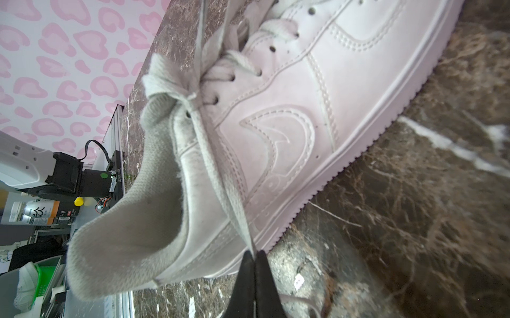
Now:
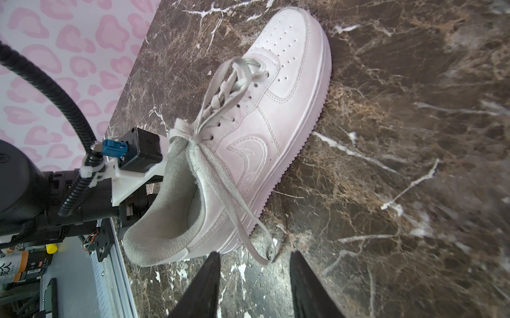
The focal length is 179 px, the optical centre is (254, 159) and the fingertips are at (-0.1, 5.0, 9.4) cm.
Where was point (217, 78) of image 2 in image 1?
out of view
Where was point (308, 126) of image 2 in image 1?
[397, 103]
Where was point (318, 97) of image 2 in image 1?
[433, 48]
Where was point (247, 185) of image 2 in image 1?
[268, 196]
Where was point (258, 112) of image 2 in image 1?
[308, 65]
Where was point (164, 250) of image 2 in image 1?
[117, 279]
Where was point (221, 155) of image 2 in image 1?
[227, 134]
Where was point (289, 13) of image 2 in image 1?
out of view
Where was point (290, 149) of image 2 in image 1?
[355, 142]
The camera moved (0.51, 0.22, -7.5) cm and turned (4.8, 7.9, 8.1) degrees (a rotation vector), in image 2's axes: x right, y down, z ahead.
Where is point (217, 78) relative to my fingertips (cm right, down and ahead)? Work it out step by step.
In image 1: out of view, so can't triangulate
Estimated depth ≈ 17.3 cm
Right of the camera ≈ -3.6 cm
Down from the camera ≈ -7.4 cm
From the fingertips = (right, down, depth) − fingertips = (-3.6, -7.4, 17.3) − (-0.1, 5.0, 9.4) = (-3.5, -12.4, 7.9) cm
If I closed now, would that point be between the fingertips? no
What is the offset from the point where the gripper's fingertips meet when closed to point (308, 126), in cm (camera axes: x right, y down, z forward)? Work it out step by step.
In image 1: (397, 103)
Lens distortion: small
Corrected for the turn = (397, 103) rotated by (-4.8, -7.9, -8.1) degrees = (351, 108)
Parallax in x = 351 − 308 = 43 px
Pixels from centre = 351 − 254 = 97 px
Depth = (focal length × move right − pixels from centre × move ahead) / parallax = (179 × 0.51 − 97 × (-7.5)) / 43 = (91.29 − (-727.5)) / 43 = 818.79 / 43 = 19.0 cm
Right of the camera ≈ 5.7 cm
Down from the camera ≈ -3.3 cm
From the fingertips = (right, down, depth) − fingertips = (5.7, -3.3, 19.0) − (-0.1, 5.0, 9.4) = (5.8, -8.3, 9.6) cm
If I closed now, would that point be between the fingertips? no
